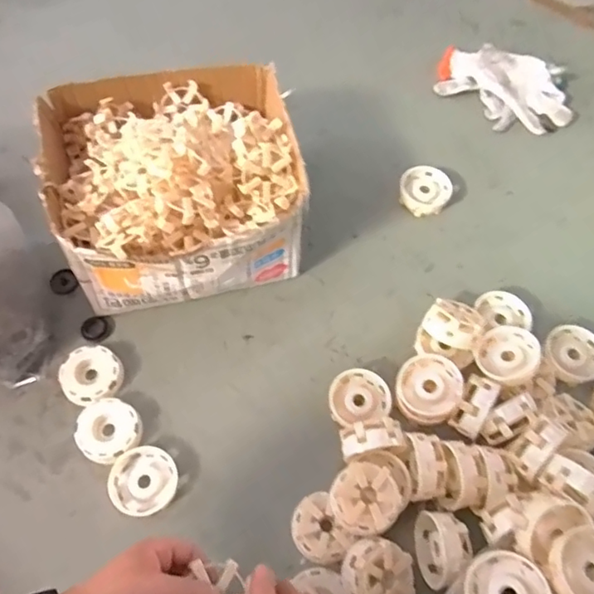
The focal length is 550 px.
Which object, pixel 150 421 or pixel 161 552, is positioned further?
pixel 150 421

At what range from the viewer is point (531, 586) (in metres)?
0.47

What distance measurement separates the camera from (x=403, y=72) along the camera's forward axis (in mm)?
906

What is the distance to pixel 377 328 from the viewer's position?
27.02 inches

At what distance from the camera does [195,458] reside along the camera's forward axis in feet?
2.00

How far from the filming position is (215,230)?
0.60 meters

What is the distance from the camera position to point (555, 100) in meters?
0.86

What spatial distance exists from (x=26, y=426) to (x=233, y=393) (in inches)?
9.18

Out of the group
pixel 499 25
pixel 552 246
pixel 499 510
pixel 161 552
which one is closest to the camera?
pixel 161 552

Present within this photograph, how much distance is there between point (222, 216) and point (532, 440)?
0.40 meters

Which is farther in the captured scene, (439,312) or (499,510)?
(439,312)

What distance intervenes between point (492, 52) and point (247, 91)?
0.45 m

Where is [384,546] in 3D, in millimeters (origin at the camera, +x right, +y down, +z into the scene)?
(84, 238, 529)

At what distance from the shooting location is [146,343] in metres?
0.67

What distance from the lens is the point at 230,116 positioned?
0.68m

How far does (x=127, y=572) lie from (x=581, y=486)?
15.61 inches

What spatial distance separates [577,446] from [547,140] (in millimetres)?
493

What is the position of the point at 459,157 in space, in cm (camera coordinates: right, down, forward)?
(24.2, -20.9, 82.7)

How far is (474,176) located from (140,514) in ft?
2.08

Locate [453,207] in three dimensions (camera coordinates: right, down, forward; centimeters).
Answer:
(22.0, -12.6, 78.1)

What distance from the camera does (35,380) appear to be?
2.102 feet

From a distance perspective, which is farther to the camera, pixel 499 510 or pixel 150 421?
pixel 150 421

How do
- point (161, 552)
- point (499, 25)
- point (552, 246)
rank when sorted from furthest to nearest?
1. point (499, 25)
2. point (552, 246)
3. point (161, 552)
